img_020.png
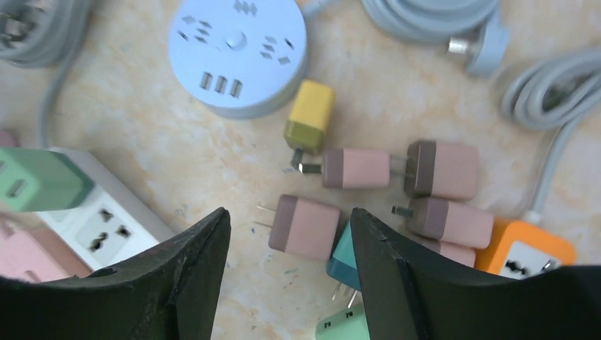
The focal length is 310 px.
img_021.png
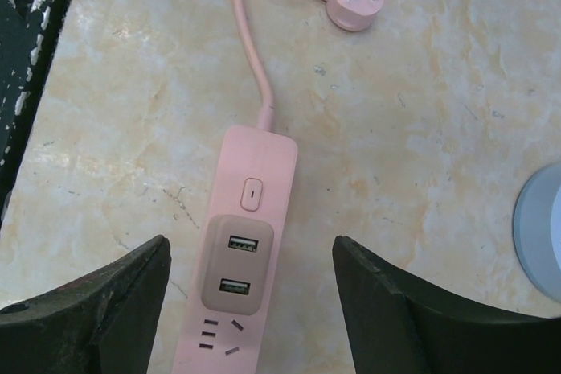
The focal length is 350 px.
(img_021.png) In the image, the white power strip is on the right.
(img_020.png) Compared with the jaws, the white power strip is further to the left in the image.
